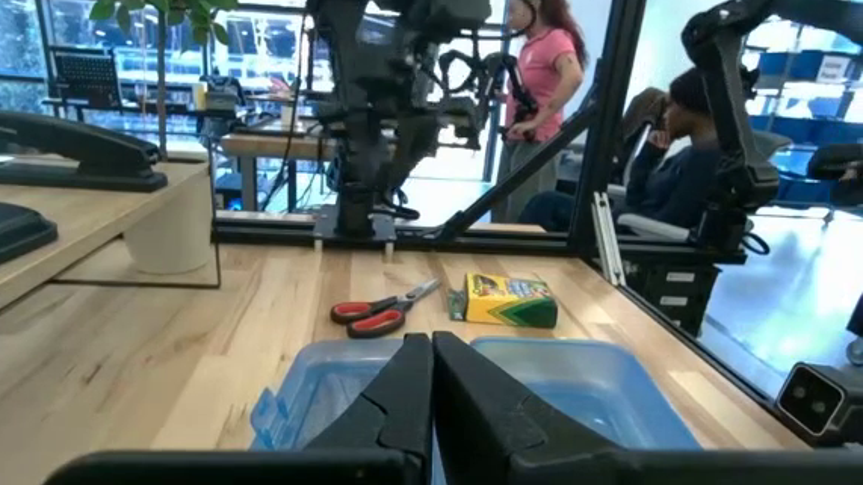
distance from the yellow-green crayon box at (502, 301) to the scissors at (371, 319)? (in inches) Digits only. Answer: 5.8
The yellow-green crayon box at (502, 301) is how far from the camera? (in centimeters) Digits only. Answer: 54.4
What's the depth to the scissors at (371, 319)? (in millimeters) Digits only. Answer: 519
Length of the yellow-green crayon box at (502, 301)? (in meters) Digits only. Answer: 0.121
